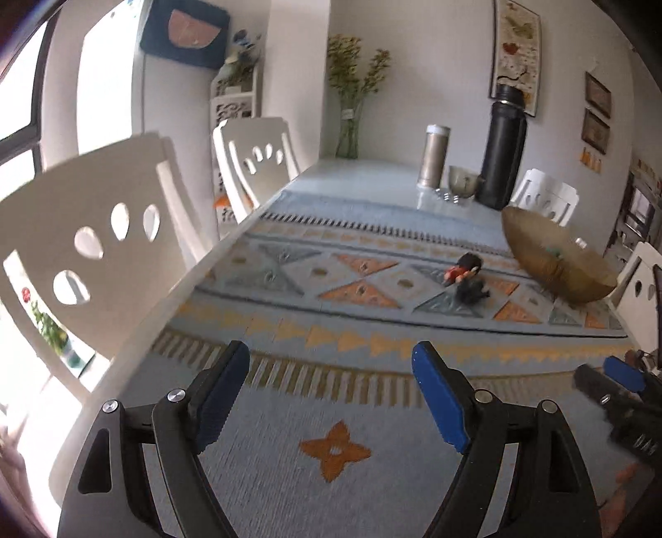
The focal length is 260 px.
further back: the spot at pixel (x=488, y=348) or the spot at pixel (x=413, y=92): The spot at pixel (x=413, y=92).
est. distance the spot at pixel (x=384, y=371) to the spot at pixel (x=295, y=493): 111 mm.
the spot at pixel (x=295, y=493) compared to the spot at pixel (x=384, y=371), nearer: The spot at pixel (x=295, y=493).
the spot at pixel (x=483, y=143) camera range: 857 mm.
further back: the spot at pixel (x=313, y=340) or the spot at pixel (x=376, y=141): The spot at pixel (x=376, y=141).
